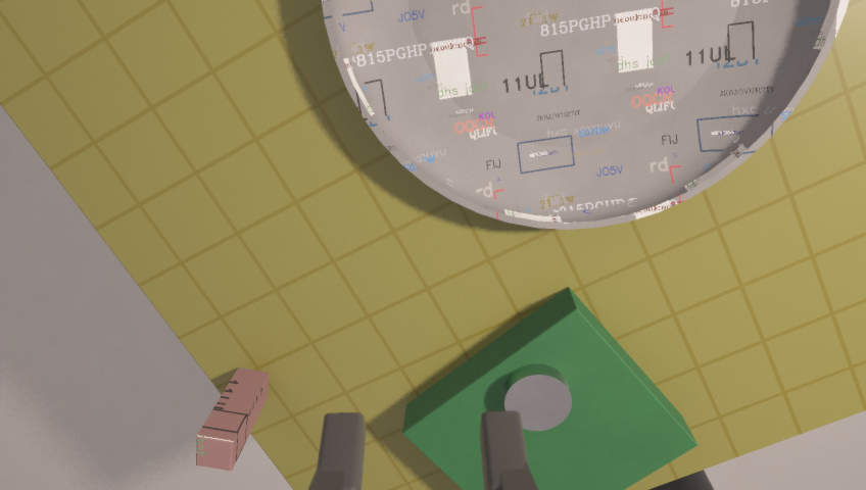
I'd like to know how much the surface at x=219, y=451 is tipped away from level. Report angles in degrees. 0
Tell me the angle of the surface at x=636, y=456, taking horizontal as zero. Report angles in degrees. 0
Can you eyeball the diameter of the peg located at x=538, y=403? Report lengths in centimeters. 4
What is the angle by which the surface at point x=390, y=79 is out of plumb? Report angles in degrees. 68
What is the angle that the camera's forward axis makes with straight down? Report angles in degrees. 21
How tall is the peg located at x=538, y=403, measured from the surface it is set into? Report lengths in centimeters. 1
